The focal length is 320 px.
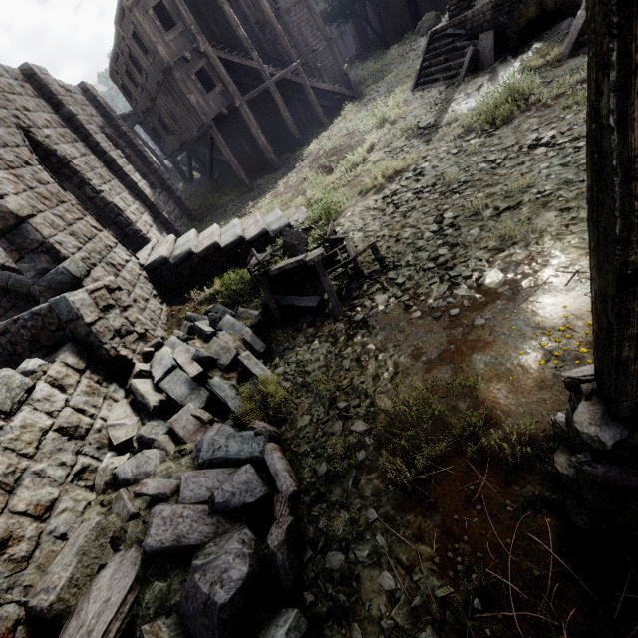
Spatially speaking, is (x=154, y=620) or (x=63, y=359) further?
(x=63, y=359)

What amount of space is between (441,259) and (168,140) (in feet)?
78.4

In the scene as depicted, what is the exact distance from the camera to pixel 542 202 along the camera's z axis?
4.96 meters

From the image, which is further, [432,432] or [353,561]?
[432,432]

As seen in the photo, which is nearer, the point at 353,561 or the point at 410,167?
the point at 353,561

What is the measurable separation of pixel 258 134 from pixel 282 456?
19407 millimetres

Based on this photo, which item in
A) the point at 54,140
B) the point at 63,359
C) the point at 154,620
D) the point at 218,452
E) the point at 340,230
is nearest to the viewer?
the point at 154,620

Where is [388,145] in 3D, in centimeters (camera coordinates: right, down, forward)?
(241, -605, 1109)

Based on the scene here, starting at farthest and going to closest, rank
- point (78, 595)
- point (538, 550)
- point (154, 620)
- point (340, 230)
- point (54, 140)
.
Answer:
1. point (54, 140)
2. point (340, 230)
3. point (78, 595)
4. point (154, 620)
5. point (538, 550)

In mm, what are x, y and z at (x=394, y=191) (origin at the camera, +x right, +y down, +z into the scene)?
(1908, -3222, 8086)

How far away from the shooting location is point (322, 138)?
18453 millimetres

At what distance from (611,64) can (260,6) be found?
24.2 metres

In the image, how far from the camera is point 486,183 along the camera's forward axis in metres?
6.17

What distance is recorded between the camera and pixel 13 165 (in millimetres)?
6992

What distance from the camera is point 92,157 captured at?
11.2 metres

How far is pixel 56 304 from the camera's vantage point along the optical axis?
5348 millimetres

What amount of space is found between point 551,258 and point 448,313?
1.45 m

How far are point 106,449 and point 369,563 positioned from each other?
4275mm

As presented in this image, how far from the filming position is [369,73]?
24.4 metres

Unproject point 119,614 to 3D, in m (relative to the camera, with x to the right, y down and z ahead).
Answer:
(-1.74, 2.58, 2.78)

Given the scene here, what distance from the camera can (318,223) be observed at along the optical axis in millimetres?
9273

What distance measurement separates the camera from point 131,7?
1455 centimetres

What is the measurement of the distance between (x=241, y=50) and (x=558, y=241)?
22.9 metres
